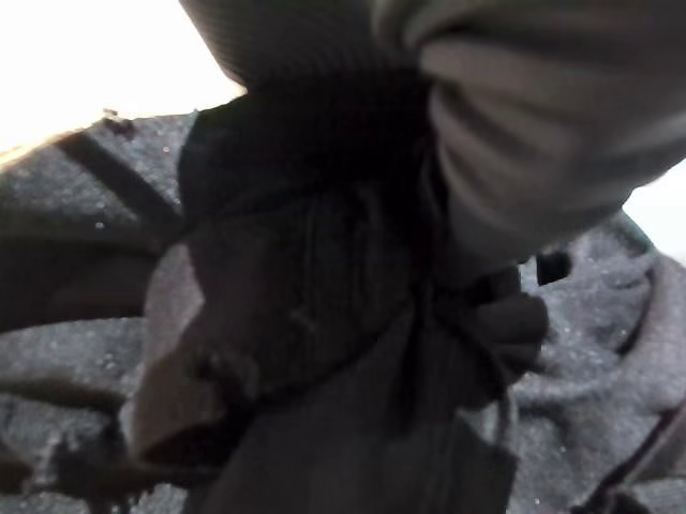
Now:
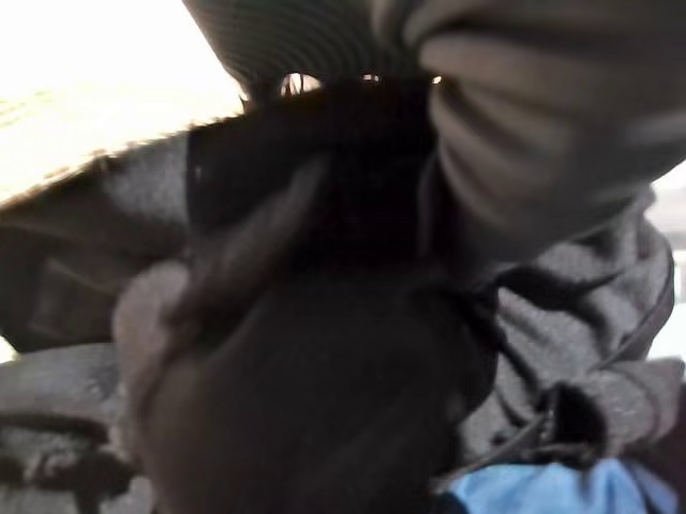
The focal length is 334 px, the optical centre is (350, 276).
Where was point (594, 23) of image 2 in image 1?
on the gripper
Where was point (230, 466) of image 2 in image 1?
out of view
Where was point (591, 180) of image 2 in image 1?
on the gripper
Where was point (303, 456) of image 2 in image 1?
out of view
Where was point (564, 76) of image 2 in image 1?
on the gripper
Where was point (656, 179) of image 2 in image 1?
on the gripper
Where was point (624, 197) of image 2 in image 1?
on the gripper
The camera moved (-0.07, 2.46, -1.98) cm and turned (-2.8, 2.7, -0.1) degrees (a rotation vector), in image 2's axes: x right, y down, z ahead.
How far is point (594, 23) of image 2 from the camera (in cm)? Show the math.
In image 1: it moves with the camera, so can't triangulate
Depth by eye ≈ 4.3 cm
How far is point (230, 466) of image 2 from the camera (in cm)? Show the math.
In image 1: out of view, so can't triangulate
Depth by eye ≈ 7.9 cm
